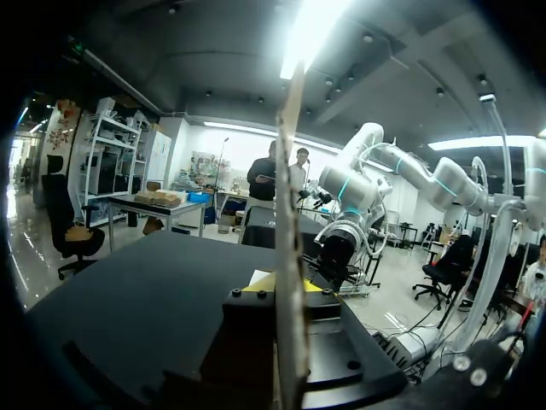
**Question:** Estimate the distance that separates the spot at (425, 129) and the spot at (224, 61). (in metres)
**Answer:** 4.78m

**Question:** Which is nearer in depth, the spot at (158, 221) or the spot at (382, 343)?
**Answer:** the spot at (382, 343)

**Question:** How far into the scene is the spot at (150, 92), counting from the camera (metres)?
**Answer:** 2.34m

